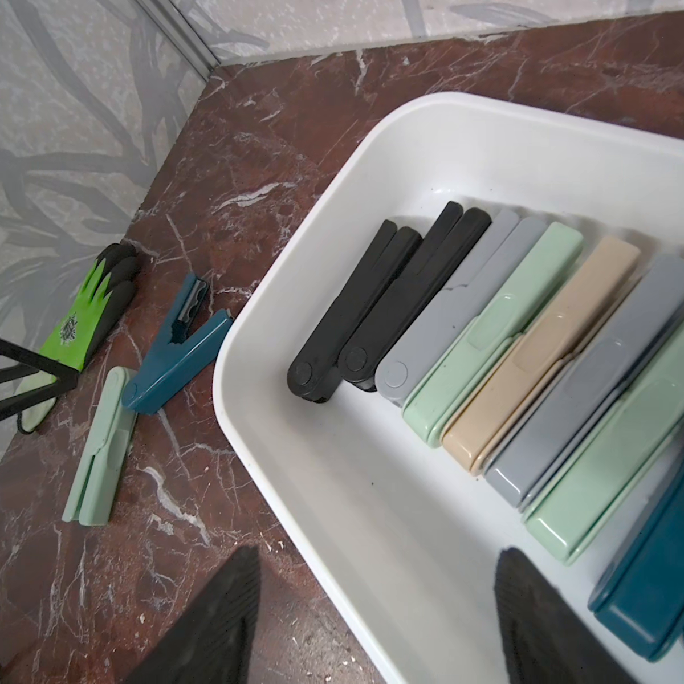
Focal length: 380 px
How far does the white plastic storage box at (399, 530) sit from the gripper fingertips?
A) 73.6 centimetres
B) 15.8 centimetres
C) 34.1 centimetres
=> B
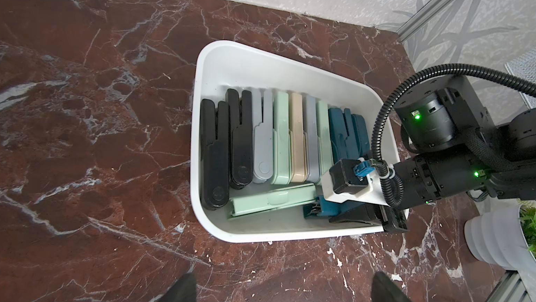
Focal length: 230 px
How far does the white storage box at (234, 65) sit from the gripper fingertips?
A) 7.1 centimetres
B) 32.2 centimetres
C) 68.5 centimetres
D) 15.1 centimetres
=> B
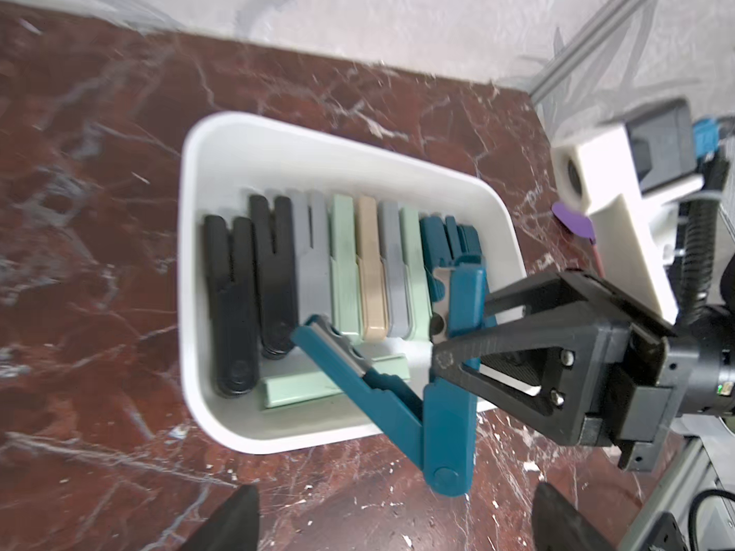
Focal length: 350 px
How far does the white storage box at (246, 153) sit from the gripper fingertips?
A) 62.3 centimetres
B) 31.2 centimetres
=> B
